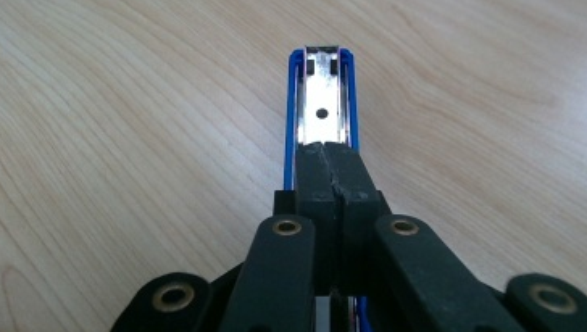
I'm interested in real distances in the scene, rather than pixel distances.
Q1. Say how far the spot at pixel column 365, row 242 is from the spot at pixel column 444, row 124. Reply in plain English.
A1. As the crow flies, the spot at pixel column 365, row 242 to the spot at pixel column 444, row 124 is 4.2 inches.

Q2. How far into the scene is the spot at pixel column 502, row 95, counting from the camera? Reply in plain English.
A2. The estimated depth of the spot at pixel column 502, row 95 from the camera is 6.6 inches.

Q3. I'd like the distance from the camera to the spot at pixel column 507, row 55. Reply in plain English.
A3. Seen from the camera, the spot at pixel column 507, row 55 lies at a depth of 7.1 inches.

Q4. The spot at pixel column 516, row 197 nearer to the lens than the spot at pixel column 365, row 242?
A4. No

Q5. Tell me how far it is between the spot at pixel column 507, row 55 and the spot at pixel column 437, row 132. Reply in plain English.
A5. Measured point to point, the spot at pixel column 507, row 55 and the spot at pixel column 437, row 132 are 2.6 inches apart.

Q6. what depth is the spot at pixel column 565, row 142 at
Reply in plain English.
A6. The spot at pixel column 565, row 142 sits 6.1 inches from the camera.

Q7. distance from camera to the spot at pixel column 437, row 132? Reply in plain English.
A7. From where the picture was taken, the spot at pixel column 437, row 132 is about 6.3 inches away.

